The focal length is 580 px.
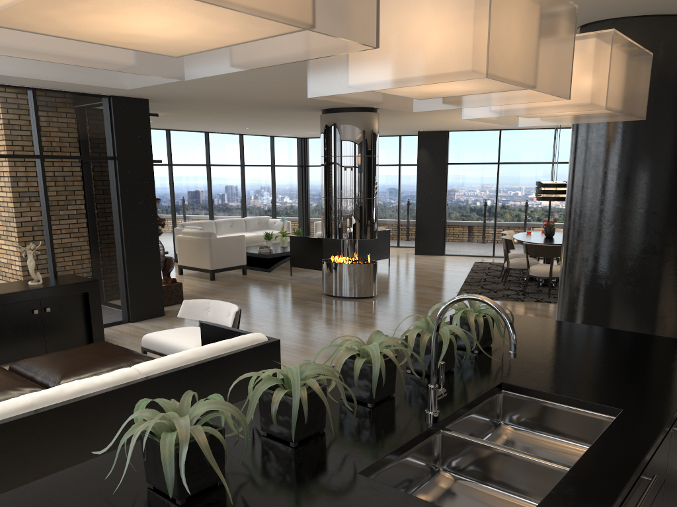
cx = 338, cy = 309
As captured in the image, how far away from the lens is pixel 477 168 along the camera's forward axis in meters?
12.7

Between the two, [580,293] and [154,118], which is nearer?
[580,293]

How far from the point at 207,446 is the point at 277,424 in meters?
0.37

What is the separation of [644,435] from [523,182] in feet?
38.0

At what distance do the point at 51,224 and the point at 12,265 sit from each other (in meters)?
0.61

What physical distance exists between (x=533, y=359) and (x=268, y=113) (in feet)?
24.3

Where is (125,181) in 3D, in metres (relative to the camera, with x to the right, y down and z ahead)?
(-2.58, -1.54, 7.06)

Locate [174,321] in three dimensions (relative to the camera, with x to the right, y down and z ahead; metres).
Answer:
(-2.10, 0.15, 7.48)

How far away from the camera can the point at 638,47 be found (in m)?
2.16

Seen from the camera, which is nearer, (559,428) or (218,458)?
(218,458)

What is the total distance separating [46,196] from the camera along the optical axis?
6416mm

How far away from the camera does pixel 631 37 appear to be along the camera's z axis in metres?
3.49

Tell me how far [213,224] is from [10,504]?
11.8 m

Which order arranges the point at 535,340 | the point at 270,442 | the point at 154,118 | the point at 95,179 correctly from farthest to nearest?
1. the point at 154,118
2. the point at 95,179
3. the point at 535,340
4. the point at 270,442

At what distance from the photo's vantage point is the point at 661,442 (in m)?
1.79

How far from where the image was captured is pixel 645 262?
376 centimetres

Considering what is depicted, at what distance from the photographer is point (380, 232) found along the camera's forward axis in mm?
11350

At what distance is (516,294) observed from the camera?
8.97 m

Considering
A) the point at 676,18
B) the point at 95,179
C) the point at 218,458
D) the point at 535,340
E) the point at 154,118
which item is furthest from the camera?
the point at 154,118

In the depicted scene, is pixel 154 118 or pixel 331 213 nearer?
pixel 331 213

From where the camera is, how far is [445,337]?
2.18 m

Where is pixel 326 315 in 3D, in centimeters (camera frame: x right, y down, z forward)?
(-15, 8, 776)

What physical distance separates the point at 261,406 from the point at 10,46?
1093 mm
